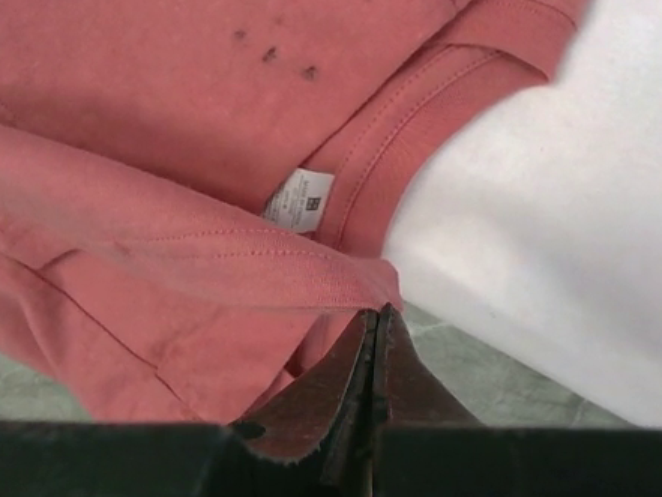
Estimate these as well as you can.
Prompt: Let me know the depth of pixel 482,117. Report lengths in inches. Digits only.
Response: 8.4

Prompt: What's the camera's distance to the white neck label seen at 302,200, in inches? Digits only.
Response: 8.7

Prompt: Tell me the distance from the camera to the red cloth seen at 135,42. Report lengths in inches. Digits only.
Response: 9.0

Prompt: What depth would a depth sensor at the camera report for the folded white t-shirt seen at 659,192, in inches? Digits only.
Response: 8.6

